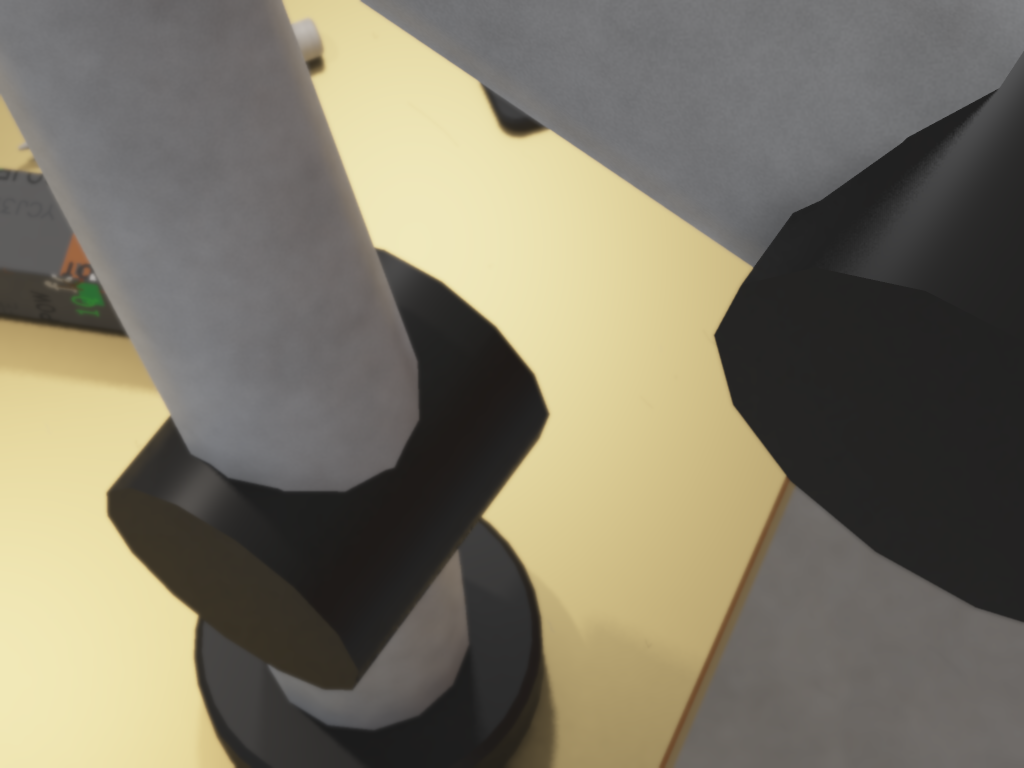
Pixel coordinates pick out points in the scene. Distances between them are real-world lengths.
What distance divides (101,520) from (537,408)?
0.271 m

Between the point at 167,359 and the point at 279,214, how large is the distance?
0.229 ft

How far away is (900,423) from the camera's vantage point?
1.519 ft

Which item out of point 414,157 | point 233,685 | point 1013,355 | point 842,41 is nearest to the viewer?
point 1013,355

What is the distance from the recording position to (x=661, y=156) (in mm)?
474

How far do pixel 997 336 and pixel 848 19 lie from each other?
71mm

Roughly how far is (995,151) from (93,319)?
691mm

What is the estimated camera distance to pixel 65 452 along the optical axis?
1050mm

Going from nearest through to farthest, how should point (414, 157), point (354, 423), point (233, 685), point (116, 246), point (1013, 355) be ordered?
point (1013, 355), point (116, 246), point (354, 423), point (233, 685), point (414, 157)

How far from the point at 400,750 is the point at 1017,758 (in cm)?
93.8

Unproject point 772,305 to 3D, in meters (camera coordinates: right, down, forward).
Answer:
(0.049, -0.015, 0.457)

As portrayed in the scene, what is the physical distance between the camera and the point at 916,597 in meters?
1.840

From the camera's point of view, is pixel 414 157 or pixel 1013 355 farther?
pixel 414 157

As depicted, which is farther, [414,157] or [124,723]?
[414,157]

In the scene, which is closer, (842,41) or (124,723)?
(842,41)

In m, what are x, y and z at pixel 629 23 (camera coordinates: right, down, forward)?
(0.022, -0.068, 0.461)

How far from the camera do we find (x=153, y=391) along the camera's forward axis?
1.063 metres

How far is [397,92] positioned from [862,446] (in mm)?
685

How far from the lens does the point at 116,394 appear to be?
106.3 centimetres

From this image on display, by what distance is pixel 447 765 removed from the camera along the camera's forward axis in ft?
3.074

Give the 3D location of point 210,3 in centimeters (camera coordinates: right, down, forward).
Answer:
(-7.6, -9.7, 62.2)

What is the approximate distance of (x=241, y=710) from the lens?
3.121 feet

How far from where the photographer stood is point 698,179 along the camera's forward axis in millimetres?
473
